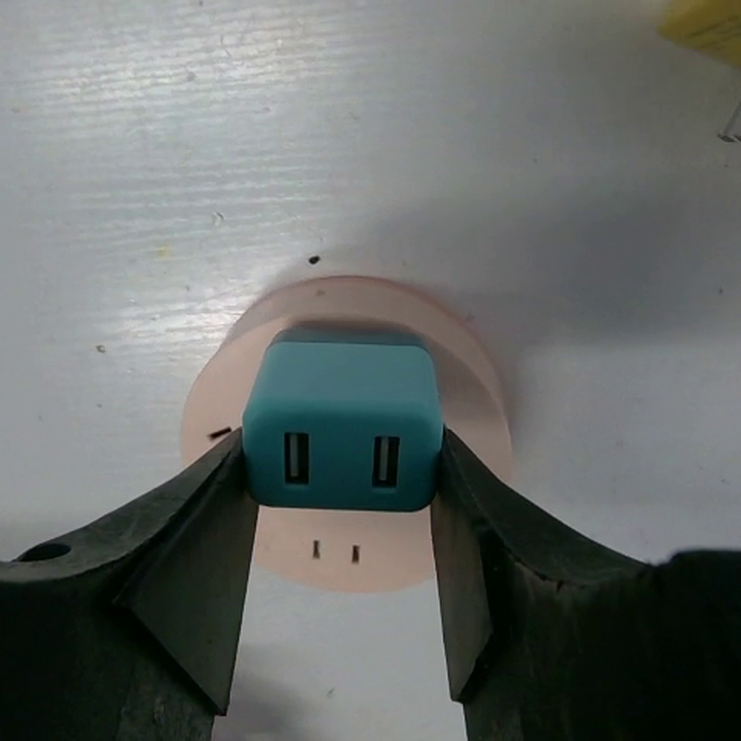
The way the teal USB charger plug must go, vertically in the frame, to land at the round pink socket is down.
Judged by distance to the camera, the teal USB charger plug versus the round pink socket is closer.
